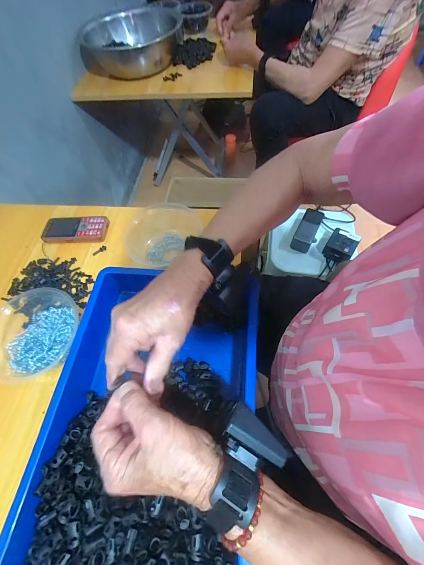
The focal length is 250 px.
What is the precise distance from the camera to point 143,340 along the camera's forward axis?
0.245 m

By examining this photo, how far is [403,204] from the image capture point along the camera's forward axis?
0.220m

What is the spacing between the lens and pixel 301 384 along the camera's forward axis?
31.2 centimetres

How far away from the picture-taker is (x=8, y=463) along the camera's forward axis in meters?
0.323

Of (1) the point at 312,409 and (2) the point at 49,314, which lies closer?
(1) the point at 312,409

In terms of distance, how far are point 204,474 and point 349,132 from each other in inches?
13.62

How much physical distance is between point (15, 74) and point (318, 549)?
1.076m

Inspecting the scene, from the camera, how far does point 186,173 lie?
4.598 feet

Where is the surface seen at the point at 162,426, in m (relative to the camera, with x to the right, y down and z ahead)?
(-0.043, 0.126, 0.214)

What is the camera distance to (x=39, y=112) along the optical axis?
740mm

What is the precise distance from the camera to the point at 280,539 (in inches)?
7.56

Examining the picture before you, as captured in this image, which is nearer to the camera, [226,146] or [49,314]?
[49,314]

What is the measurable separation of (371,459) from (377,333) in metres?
0.100

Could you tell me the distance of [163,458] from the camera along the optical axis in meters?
0.203

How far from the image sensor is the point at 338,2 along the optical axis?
662mm

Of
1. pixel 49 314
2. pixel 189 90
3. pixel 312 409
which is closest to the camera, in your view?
pixel 312 409

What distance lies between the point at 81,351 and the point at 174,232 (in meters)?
0.262

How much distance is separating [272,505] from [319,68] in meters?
0.932

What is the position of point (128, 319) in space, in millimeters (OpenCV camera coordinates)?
(-82, 37, 240)

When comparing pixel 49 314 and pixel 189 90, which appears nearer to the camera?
pixel 49 314

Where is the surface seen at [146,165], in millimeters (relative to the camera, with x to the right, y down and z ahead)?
(-375, -669, 1404)

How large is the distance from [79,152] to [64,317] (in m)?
0.789

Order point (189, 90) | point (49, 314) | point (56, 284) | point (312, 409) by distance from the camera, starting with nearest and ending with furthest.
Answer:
point (312, 409) → point (49, 314) → point (56, 284) → point (189, 90)
